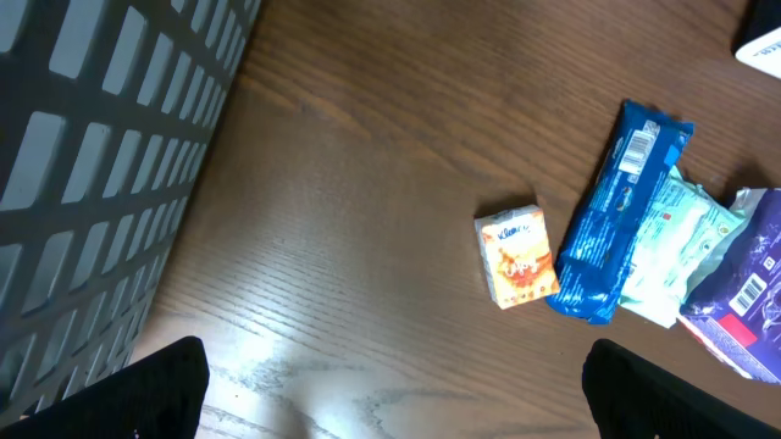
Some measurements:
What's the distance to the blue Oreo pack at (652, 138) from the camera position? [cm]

32 centimeters

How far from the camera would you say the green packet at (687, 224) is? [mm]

324 millimeters

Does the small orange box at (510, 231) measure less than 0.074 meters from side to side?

yes

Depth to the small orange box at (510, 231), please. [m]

0.31 meters

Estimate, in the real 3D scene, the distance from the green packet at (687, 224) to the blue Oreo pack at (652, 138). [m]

0.08 meters

